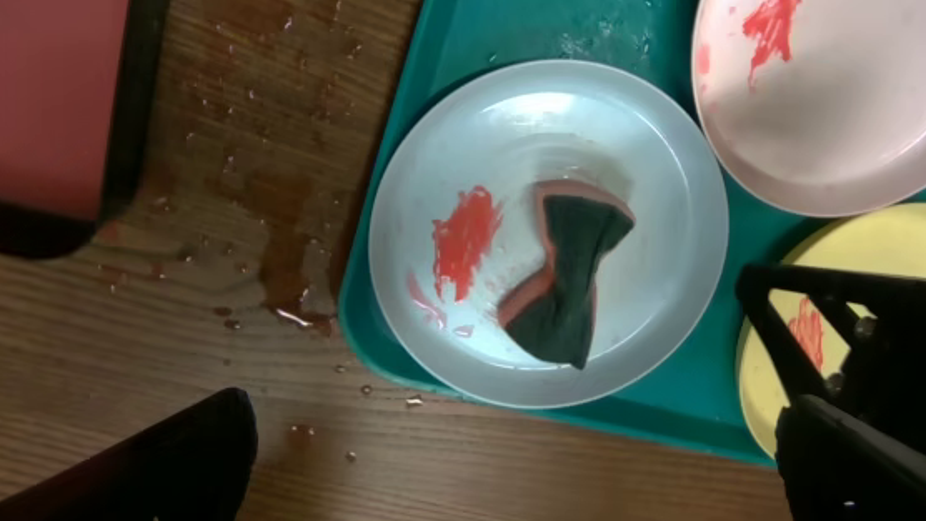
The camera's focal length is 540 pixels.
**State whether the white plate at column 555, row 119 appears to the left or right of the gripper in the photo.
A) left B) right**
B

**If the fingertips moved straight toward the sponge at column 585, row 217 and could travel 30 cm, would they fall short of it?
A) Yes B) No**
B

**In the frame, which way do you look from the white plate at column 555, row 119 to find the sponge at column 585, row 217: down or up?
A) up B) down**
B

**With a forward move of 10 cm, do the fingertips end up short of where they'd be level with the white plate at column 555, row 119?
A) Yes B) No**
A

